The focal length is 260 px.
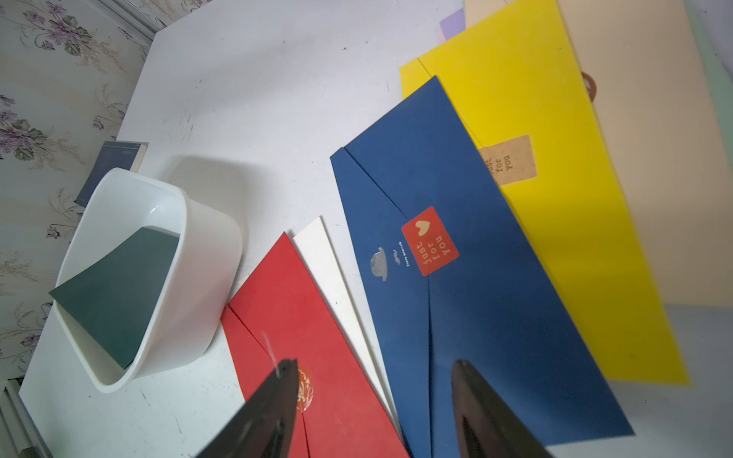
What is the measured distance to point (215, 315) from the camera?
9.60 inches

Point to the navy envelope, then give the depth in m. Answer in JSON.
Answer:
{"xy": [456, 297], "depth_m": 0.161}

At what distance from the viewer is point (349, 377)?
179 mm

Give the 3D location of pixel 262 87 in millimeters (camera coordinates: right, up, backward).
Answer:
(-135, 165, -325)

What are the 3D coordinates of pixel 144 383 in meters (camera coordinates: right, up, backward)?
(-0.252, -0.164, -0.288)

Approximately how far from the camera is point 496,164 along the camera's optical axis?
0.539ft

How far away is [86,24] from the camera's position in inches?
21.02

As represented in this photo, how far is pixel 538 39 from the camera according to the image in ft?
0.551

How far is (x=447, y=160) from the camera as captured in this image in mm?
182

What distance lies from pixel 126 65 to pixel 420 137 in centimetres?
77.2

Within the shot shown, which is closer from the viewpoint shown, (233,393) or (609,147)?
(609,147)

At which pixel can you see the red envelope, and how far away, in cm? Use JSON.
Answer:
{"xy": [285, 316], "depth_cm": 21.7}

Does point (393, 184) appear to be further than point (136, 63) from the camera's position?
No

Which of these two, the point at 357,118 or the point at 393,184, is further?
the point at 357,118

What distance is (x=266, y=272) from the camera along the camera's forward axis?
9.43 inches

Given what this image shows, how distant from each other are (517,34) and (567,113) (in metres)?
0.067

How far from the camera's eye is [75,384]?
0.359 metres

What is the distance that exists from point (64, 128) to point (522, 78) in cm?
80.4

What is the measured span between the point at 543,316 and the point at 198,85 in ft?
1.732
